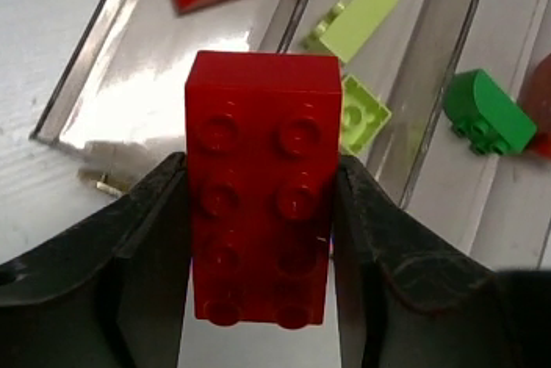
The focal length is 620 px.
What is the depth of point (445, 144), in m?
0.355
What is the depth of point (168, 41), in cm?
31.9
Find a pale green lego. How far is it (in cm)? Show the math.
Pixel: (351, 22)
Edge pixels: (334, 6), (369, 37)
Apparent size = sqrt((369 - 334)**2 + (37 - 6)**2) = 47 px
Physical size ~ 2.4 cm
Distance from the camera = focal length * physical size / apparent size = 620 * 2.4 / 47 = 31.7 cm
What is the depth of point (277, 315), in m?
0.150
